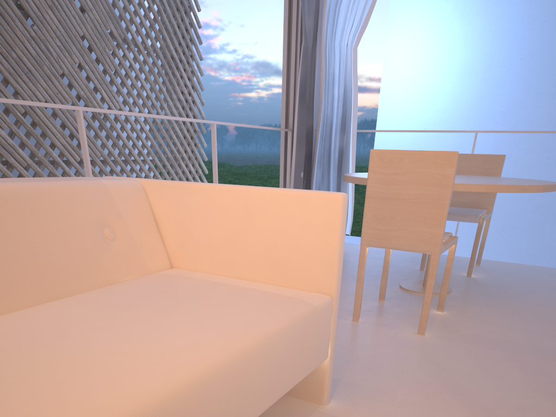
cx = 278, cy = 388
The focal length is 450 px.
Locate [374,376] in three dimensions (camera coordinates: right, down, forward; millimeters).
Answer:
(196, -25, 909)

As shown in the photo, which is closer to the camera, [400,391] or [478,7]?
[400,391]

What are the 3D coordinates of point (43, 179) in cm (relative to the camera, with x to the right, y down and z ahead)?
(-36, -32, 69)

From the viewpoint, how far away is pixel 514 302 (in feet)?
4.59

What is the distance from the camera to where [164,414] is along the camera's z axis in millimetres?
409

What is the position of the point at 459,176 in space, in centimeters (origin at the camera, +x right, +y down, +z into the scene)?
(59, -68, 145)

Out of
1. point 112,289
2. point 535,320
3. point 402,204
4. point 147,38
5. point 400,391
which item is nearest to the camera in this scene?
point 112,289

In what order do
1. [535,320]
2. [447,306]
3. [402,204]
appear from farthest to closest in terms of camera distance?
[447,306] → [535,320] → [402,204]

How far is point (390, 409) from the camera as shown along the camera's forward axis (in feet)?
2.59

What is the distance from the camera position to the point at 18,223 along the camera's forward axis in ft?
1.98

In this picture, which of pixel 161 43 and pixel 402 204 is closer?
pixel 402 204

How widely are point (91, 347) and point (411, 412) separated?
542mm

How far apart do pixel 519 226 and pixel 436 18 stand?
3.25 meters

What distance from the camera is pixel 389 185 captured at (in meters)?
1.02

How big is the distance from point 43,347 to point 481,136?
318 inches

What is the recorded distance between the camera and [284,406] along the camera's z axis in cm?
79

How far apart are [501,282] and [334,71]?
112cm

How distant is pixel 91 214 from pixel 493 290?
4.30 feet

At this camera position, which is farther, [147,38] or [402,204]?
[147,38]

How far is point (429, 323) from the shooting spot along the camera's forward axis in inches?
47.2

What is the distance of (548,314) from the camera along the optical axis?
1295 mm

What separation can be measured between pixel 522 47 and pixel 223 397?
8.13 metres

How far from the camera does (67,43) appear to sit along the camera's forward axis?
2728 millimetres
